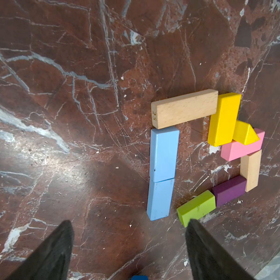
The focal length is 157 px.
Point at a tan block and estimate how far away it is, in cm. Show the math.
Pixel: (185, 109)
Opposite edges: (182, 95), (188, 121)
Size in the image = sqrt((188 - 182)^2 + (121 - 95)^2) = 27 px
True size ≈ 2.7 cm
Depth = focal length * true size / size in the image = 157 * 2.7 / 27 = 15.7 cm
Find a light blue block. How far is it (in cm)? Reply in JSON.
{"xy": [163, 153], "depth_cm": 18.0}
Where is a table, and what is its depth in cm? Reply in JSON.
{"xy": [28, 145], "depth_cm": 14.4}
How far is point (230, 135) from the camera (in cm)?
20.6
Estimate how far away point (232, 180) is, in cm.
26.4
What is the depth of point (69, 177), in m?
0.170
